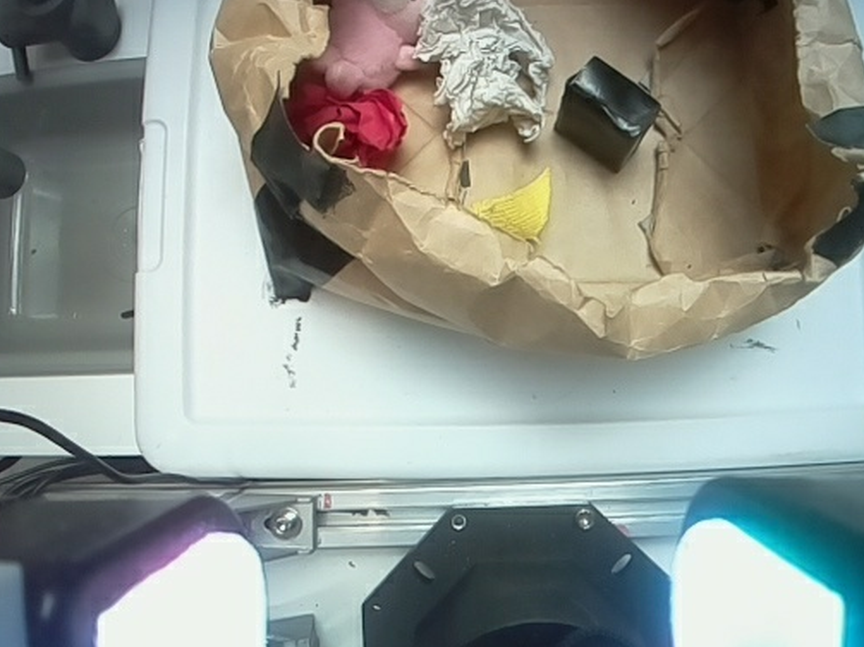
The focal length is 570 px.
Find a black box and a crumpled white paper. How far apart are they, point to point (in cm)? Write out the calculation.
Black box: at (608, 110), depth ≈ 25.4 cm
Crumpled white paper: at (486, 59), depth ≈ 26.6 cm
Offset across the image ≈ 6.2 cm
Depth offset = 26.6 - 25.4 = 1.2 cm
Distance = √(offset across the image² + depth offset²) = √(6.2² + 1.2²) = 6.3 cm
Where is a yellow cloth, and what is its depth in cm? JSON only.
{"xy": [517, 205], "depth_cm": 27.1}
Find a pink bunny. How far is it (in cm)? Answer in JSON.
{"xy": [378, 14], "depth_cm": 27.2}
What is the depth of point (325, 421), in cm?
27.9
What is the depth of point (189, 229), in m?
0.29
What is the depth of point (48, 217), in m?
0.32
